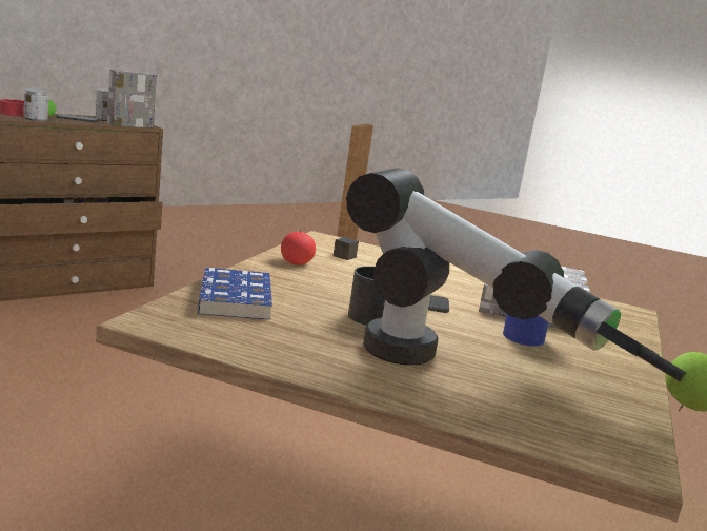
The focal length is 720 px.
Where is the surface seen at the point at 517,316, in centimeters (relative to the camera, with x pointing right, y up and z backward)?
(25.2, -7.9, -109.8)

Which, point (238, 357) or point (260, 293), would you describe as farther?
point (260, 293)

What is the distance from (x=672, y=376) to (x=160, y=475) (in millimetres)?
1335

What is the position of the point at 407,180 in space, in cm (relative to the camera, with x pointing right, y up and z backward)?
(8.4, 13.1, -111.0)

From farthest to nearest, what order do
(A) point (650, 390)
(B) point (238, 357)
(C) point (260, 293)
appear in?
(C) point (260, 293) → (A) point (650, 390) → (B) point (238, 357)

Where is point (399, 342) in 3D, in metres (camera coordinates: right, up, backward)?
(0.071, -0.120, -1.106)

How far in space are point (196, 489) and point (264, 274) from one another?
72.8 cm

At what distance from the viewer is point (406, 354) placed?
1.11m

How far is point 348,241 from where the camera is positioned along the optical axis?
1.63 meters

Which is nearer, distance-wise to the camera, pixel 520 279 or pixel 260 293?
pixel 520 279

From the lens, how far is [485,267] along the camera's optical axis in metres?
1.10

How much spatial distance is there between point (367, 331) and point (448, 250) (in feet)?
0.60

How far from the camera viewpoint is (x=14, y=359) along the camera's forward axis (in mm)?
2316

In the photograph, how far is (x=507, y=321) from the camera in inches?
50.74

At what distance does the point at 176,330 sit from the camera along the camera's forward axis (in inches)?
44.22

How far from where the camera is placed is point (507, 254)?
109.9 centimetres

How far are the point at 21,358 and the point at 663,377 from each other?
1.95m

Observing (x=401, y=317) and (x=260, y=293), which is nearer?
(x=401, y=317)

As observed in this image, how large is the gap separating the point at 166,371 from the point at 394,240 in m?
1.50

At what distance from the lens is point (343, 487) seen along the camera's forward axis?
1889mm

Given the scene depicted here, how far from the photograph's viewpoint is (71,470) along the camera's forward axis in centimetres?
180.4

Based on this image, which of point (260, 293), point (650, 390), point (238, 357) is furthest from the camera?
point (260, 293)

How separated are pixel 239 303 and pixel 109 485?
84.0 cm
